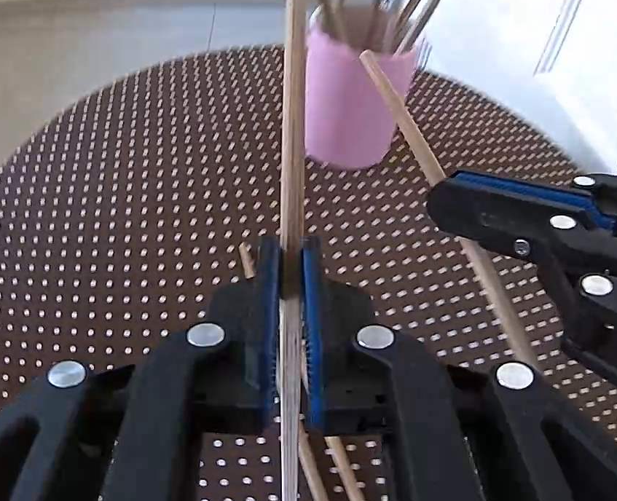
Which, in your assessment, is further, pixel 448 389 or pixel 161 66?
pixel 161 66

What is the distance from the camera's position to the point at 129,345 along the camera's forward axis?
0.820ft

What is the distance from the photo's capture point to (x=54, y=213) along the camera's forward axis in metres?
0.291

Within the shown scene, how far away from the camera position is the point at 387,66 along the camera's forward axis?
10.18 inches

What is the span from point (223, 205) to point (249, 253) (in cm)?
4.2

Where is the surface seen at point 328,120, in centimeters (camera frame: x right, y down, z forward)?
(1.4, -8.9, 30.2)

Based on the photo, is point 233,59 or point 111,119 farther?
point 233,59

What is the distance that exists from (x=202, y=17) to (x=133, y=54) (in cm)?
35.2

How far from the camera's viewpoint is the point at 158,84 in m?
0.371

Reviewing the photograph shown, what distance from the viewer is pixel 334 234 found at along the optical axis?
12.11 inches

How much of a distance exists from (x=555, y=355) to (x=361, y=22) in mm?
268

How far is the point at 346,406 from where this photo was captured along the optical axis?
7.2 centimetres

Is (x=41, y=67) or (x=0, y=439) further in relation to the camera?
(x=41, y=67)

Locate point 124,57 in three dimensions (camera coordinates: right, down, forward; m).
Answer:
(-0.644, -0.644, 1.371)

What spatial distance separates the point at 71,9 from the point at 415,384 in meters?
2.029

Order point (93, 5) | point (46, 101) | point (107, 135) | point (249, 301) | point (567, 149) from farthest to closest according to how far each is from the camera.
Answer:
point (93, 5) → point (46, 101) → point (567, 149) → point (107, 135) → point (249, 301)

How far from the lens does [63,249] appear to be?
27.6cm

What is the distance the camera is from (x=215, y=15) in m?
1.567

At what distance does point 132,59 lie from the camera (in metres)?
1.371

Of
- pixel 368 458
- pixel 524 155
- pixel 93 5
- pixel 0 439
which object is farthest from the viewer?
pixel 93 5

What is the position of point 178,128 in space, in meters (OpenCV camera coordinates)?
(-0.106, -0.096, 0.346)

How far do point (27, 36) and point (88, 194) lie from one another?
5.378 ft

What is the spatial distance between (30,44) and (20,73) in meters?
0.194
